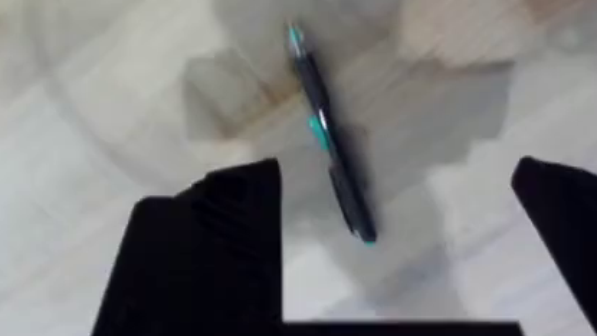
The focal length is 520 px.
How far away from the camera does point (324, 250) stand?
13.47 inches

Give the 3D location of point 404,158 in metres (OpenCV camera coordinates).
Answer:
(0.064, -0.006, 0.321)

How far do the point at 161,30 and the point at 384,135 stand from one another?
14.2cm

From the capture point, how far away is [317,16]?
11.19 inches

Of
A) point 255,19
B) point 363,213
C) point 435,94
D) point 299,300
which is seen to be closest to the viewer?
point 255,19

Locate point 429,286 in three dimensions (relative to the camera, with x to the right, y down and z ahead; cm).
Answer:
(8.7, 7.9, 35.8)

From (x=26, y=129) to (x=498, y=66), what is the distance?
275 millimetres

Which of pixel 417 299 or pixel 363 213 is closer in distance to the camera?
pixel 363 213

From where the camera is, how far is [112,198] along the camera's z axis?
0.32 m

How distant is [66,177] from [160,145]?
0.06 m

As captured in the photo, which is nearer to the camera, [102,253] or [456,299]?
[102,253]

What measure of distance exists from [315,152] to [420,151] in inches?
2.50

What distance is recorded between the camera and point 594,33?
29.9 cm

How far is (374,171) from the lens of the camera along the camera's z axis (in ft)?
1.06

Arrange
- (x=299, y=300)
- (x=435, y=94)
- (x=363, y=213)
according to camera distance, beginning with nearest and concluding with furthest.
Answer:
1. (x=435, y=94)
2. (x=363, y=213)
3. (x=299, y=300)

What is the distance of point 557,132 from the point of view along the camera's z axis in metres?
0.32

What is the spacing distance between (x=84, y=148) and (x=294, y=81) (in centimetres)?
13.0

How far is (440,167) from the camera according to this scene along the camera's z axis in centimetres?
32.5

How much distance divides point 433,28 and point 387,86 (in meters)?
0.04

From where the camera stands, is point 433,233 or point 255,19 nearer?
point 255,19

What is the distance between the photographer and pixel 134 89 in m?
0.29

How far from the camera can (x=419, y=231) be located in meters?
0.34

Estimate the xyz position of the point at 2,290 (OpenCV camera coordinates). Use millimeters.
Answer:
(-192, 79, 337)
